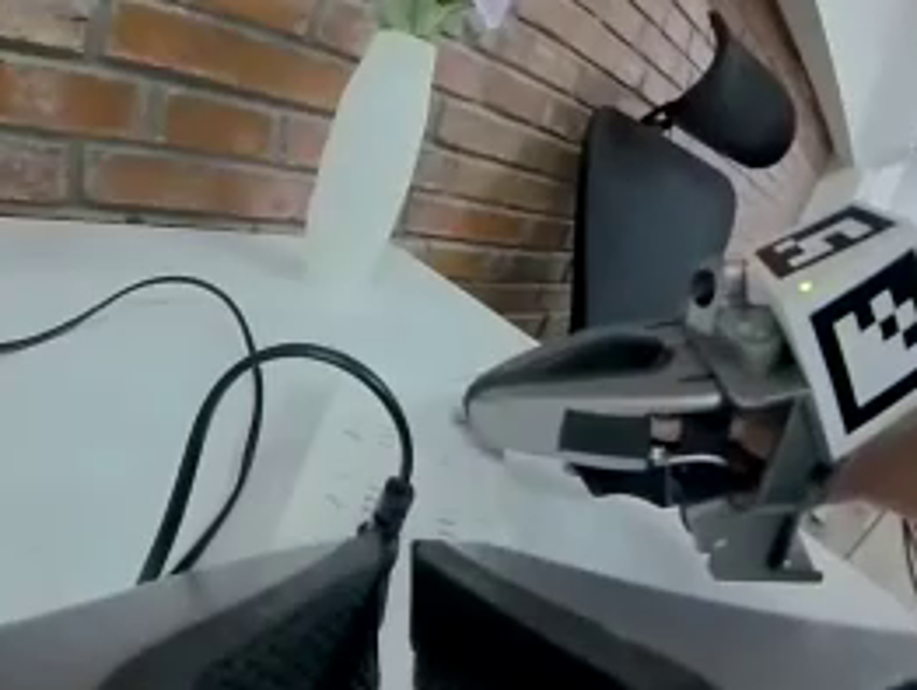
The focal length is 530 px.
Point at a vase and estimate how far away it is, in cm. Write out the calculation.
Location: (379, 127)
Opposite edges: (336, 288), (400, 33)
Span in pixels = sqrt((400 - 336)^2 + (288 - 33)^2) = 263 px
Real span: about 20.5 cm
Distance = focal length * real span / span in pixels = 530 * 20.5 / 263 = 41.3 cm
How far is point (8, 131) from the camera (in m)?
0.341
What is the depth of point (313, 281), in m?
0.433
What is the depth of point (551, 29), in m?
0.644
